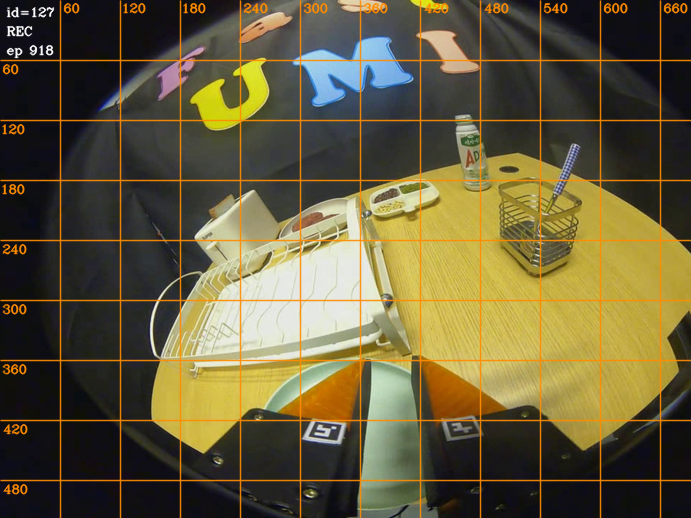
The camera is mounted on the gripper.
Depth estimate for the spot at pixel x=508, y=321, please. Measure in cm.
20 centimetres.
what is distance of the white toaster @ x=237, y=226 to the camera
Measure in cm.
49 centimetres.
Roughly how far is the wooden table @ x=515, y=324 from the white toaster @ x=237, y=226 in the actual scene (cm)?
54 centimetres.
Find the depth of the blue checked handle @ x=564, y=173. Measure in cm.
16 centimetres.
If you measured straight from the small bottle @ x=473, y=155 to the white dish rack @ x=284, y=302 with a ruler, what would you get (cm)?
49 centimetres.
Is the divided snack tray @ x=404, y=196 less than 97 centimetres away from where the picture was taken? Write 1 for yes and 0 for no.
1
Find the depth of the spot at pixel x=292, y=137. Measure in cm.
69 centimetres.
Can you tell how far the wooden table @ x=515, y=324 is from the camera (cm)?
19 centimetres.
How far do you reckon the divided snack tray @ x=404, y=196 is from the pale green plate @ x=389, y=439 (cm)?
52 centimetres.
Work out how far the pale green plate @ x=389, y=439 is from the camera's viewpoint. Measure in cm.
15 centimetres.
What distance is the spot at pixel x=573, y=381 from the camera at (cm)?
11 centimetres.
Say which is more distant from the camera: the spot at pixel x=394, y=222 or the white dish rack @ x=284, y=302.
The spot at pixel x=394, y=222.
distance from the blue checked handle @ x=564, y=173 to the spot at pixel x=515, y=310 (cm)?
20 centimetres.
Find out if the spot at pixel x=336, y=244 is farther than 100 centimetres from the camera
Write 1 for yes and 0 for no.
0
